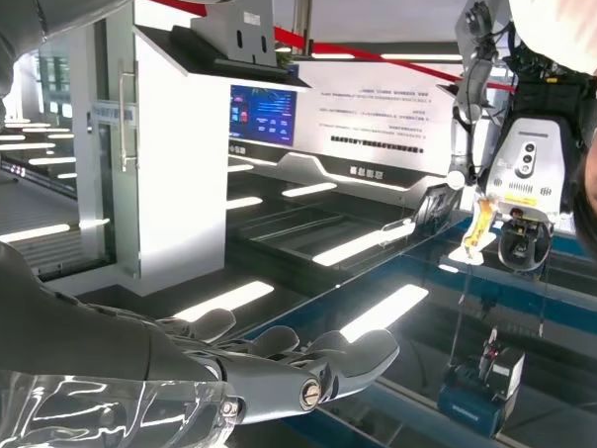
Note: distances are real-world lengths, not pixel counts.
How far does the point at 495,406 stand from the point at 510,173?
1005mm

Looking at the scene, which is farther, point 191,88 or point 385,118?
point 385,118

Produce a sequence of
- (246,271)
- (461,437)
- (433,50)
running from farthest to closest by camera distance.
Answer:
(433,50) → (246,271) → (461,437)

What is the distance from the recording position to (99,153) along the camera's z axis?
148.26 inches

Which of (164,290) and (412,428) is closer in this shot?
(412,428)

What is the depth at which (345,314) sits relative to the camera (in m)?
3.78

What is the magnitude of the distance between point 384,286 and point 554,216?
2705 mm

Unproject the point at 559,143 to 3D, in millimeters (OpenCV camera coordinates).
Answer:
(943, -289, 1571)

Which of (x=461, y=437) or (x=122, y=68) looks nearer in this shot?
(x=461, y=437)

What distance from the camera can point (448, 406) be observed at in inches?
77.23

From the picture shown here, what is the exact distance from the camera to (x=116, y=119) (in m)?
3.49

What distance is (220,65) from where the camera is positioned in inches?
46.46

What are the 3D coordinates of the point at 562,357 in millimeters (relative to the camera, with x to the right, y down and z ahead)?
(1994, 1009, 3247)

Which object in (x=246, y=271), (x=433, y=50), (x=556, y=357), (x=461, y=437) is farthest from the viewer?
(x=433, y=50)

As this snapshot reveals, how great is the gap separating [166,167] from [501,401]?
2987mm

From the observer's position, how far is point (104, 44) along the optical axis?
3.48 m

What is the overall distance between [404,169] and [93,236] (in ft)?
15.53

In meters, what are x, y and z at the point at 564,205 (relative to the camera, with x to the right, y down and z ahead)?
(1.000, -0.070, 1.631)

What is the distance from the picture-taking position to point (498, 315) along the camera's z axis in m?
3.82

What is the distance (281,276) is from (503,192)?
294.2cm

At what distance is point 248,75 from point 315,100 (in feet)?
22.05

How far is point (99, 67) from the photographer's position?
11.616 ft

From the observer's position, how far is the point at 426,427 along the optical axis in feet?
7.13
